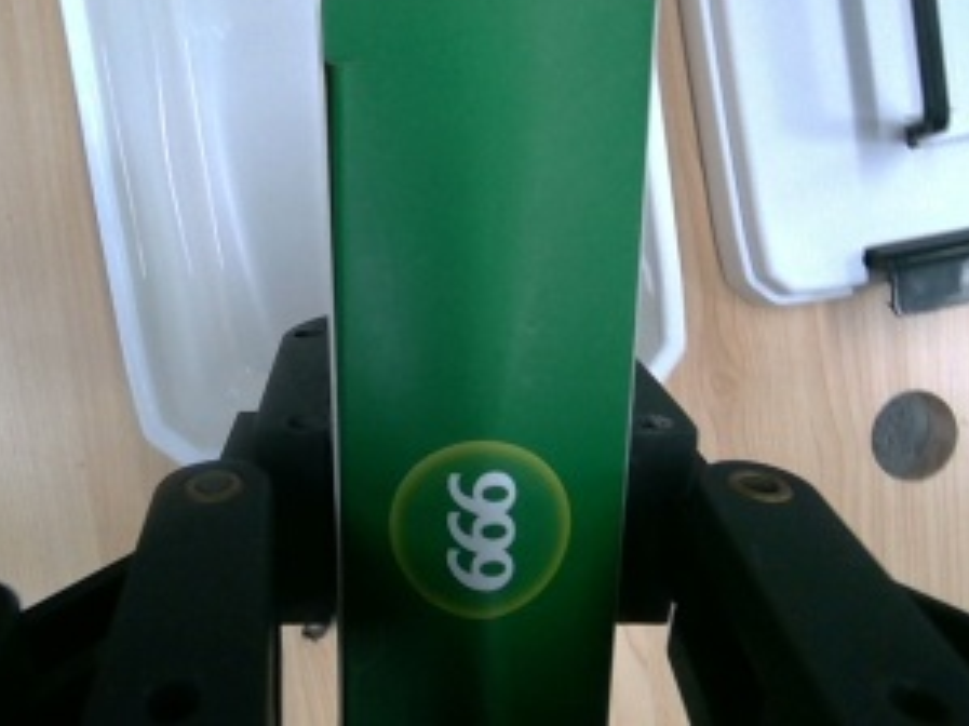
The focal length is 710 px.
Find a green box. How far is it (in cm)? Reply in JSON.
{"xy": [487, 76], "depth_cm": 6.2}
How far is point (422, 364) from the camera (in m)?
0.068
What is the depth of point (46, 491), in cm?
34.3
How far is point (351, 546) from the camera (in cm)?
7.4
